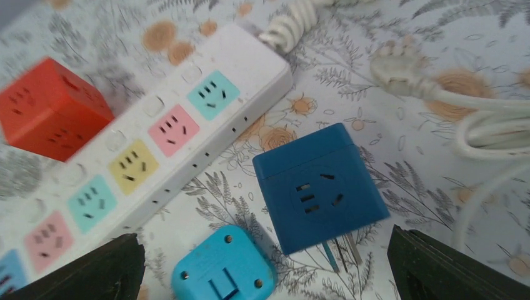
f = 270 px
Turned upside down by a half turn, would the image show the white plug in its left half? yes
If the arm picks up the white plug and sets it down on the dark blue cube adapter @ (319,187), is its sideways motion in the image leftward? yes
Which word wrongly describes where the light blue adapter @ (222,269) is relative to the dark blue cube adapter @ (319,187), right or left? right
